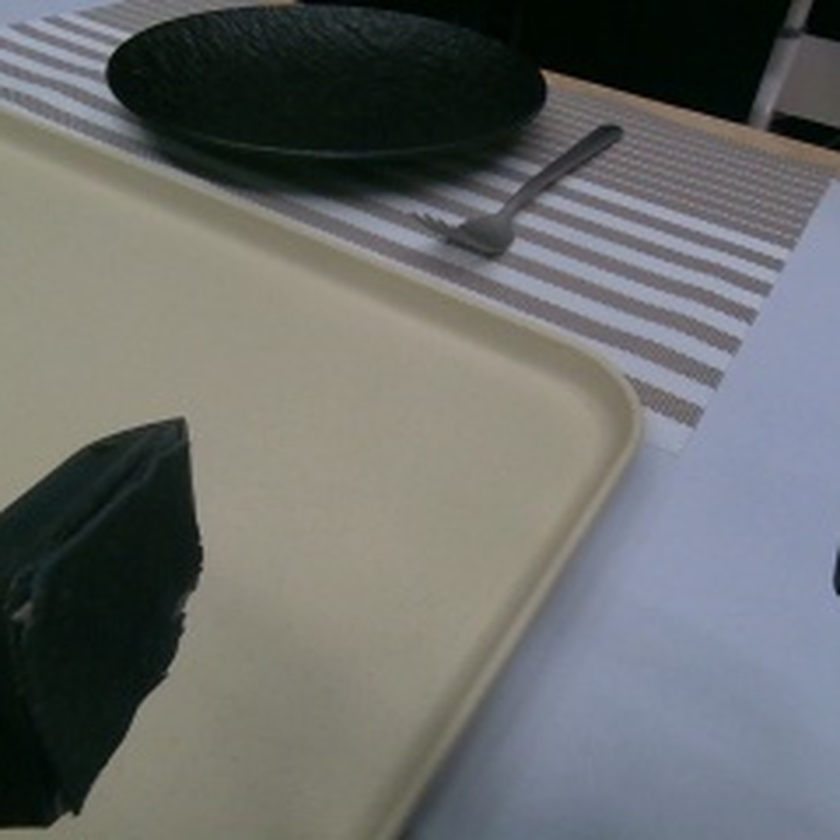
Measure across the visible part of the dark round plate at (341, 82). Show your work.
Actual size ≈ 20.2 cm
Edge pixels: (110, 84), (544, 84)
Apparent size = 544 − 110 = 434 px
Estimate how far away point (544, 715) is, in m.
0.159
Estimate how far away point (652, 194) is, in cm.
34.7
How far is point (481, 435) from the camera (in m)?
0.216
